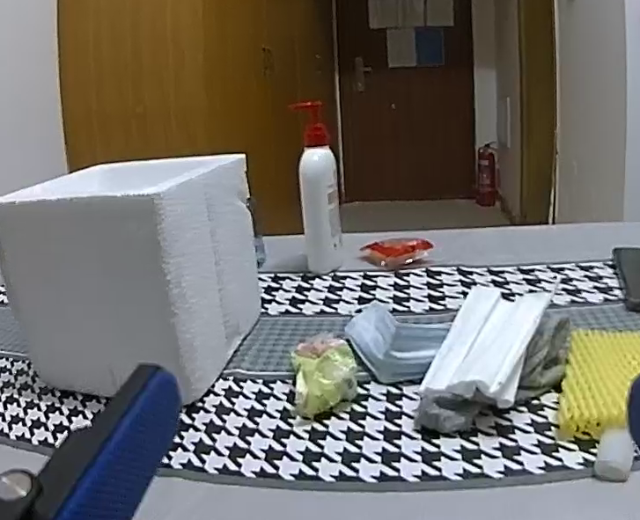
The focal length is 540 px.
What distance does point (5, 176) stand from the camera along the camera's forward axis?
146.3 centimetres

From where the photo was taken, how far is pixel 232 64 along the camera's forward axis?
1.84 metres

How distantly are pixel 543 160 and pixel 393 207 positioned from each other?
1.41 metres

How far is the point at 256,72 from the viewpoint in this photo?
2109 mm

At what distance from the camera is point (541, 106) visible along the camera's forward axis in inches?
105.77

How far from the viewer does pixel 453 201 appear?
397.8 centimetres

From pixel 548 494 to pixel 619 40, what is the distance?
1485 millimetres

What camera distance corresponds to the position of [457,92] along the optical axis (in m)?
3.83

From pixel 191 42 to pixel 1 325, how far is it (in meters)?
1.27

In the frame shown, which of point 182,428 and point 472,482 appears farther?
point 182,428

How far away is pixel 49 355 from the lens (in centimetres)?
40.1

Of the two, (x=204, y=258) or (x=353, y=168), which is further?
(x=353, y=168)

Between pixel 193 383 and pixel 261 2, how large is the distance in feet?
6.84

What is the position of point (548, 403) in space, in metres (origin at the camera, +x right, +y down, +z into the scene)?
(0.154, 0.102, 0.341)

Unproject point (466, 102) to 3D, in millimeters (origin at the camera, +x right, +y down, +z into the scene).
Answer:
(1088, -1187, 3840)

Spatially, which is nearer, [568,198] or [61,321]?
[61,321]

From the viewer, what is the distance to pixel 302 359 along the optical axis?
1.313 ft

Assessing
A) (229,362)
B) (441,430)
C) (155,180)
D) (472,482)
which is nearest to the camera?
(472,482)

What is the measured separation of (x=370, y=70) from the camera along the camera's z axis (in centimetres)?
389.5

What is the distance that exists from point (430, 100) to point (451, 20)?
2.096ft

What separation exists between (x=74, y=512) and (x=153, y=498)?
25.1 cm

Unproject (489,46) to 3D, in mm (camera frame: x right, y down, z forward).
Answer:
(1236, -1597, 3662)

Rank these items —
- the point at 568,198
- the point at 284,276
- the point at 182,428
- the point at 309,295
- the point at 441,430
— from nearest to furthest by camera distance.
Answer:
the point at 441,430, the point at 182,428, the point at 309,295, the point at 284,276, the point at 568,198
